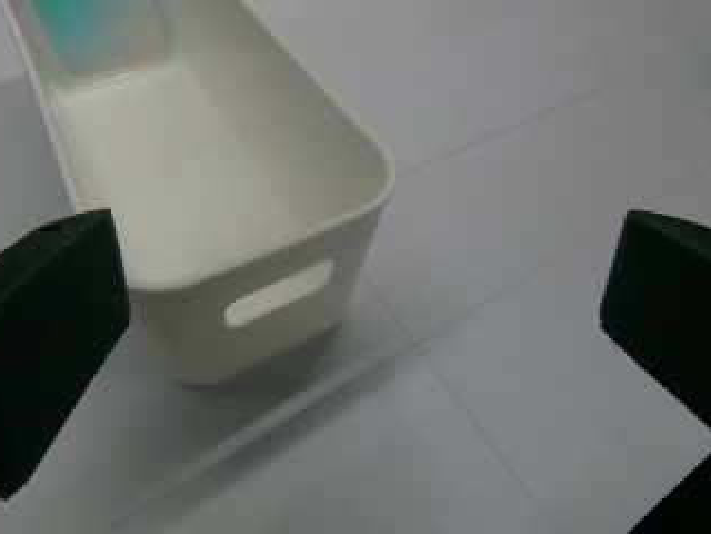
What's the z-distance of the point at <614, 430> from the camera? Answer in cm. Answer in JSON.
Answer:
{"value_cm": 21.9}
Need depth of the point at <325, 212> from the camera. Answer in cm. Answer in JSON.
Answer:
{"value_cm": 22.0}
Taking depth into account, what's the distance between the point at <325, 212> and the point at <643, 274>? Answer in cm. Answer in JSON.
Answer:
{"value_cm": 15.4}
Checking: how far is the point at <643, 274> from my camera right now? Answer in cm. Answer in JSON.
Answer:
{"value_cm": 8.2}
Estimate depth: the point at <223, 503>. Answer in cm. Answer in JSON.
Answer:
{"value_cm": 18.1}
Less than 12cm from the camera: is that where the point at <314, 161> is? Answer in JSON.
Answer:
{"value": false}
